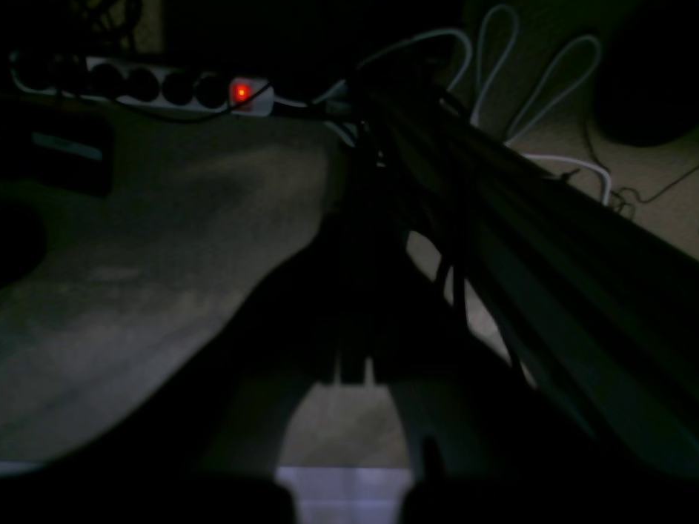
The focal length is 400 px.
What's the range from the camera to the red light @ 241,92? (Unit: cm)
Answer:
53.0 centimetres
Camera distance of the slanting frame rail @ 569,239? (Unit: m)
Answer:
0.177 metres
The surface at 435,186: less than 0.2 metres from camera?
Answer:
no
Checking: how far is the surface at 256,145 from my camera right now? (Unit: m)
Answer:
0.673 metres
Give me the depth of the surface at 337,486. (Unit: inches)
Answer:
44.8 inches
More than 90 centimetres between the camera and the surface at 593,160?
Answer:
no
